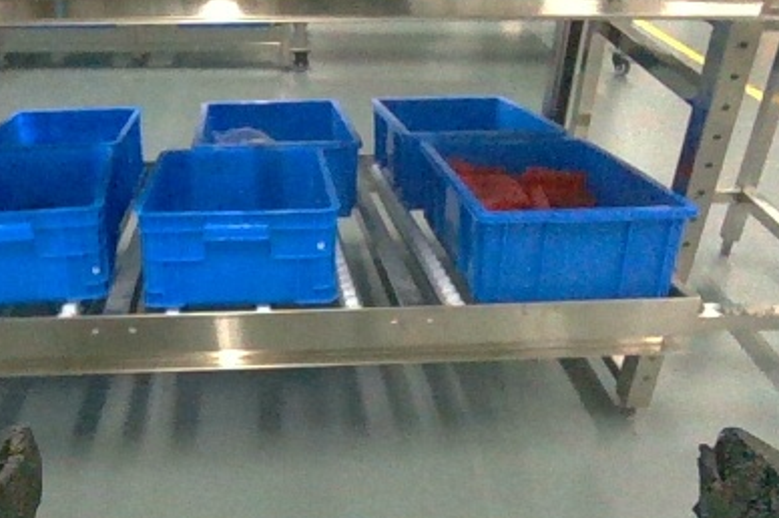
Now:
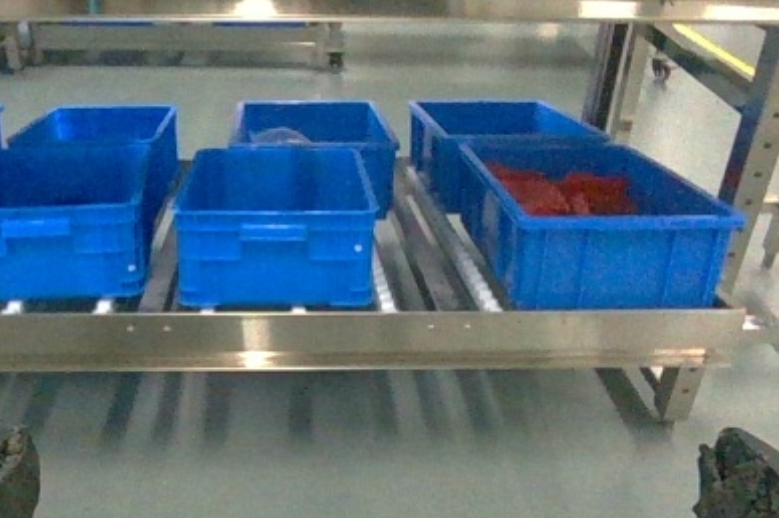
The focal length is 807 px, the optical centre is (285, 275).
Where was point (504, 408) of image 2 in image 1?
[471, 400]
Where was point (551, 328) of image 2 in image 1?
[513, 320]
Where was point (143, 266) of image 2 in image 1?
[108, 268]
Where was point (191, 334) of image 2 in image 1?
[158, 335]
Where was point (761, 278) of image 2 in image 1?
[719, 266]
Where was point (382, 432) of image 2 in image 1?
[352, 427]
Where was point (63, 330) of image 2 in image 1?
[29, 334]
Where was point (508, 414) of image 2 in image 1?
[475, 406]
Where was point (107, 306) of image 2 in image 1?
[72, 309]
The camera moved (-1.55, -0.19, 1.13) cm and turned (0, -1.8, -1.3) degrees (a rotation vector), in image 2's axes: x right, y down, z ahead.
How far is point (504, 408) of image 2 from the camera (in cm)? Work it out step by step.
In image 1: (471, 400)
Lens distortion: small
Without the rotation = (471, 400) rotated by (0, 1.8, 1.3) degrees = (495, 405)
Parallax in x = 495 - 504 = -9 px, too small to triangulate
Depth ≈ 161.1 cm
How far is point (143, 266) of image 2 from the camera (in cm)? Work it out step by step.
In image 1: (108, 268)
Lens distortion: small
Without the rotation = (108, 268) rotated by (0, 1.8, 1.3) degrees = (135, 264)
Parallax in x = 135 - 143 = -8 px, too small to triangulate
Depth ≈ 134.9 cm
